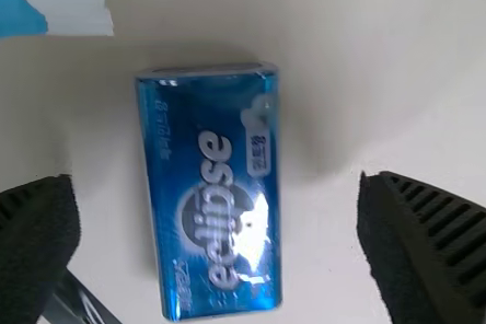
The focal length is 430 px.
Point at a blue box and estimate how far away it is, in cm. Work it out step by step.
Pixel: (209, 119)
Opposite edges: (150, 197), (277, 182)
Apparent span = sqrt((277 - 150)^2 + (197 - 182)^2) = 128 px
Physical span: about 3.6 cm
Distance from the camera = focal length * physical span / apparent span = 430 * 3.6 / 128 = 12.1 cm
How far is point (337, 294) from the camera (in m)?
0.166
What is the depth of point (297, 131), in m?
0.145
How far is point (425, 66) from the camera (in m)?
0.145
